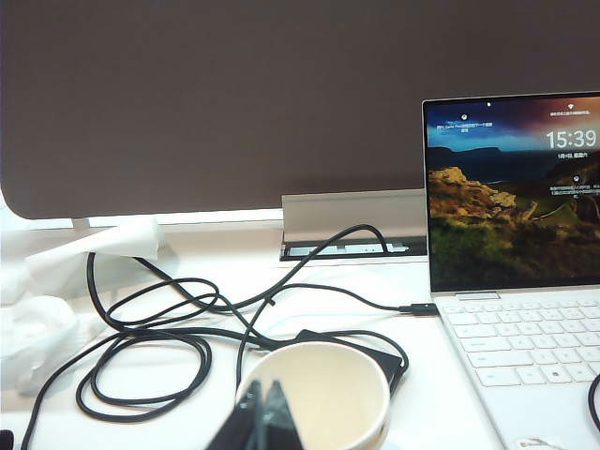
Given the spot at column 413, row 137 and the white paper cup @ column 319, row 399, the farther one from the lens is the spot at column 413, row 137.
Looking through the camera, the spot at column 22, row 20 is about 54cm away.
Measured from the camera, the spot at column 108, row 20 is 54cm away.
